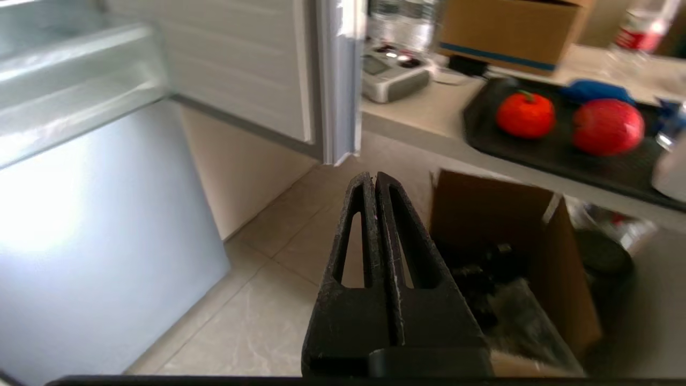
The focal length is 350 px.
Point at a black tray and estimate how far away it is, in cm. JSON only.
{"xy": [620, 173], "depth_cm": 49.5}
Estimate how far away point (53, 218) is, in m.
0.750
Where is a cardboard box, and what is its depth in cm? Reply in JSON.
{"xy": [515, 34], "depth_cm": 73.3}
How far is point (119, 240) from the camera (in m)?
0.903
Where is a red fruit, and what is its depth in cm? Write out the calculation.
Pixel: (608, 119)
Endpoints: (608, 99), (608, 155)
Span in pixels = 155 - 99 = 56 px
True span ~ 8.3 cm
Distance = focal length * true span / span in pixels = 350 * 8.3 / 56 = 51.9 cm
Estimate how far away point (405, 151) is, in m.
2.022
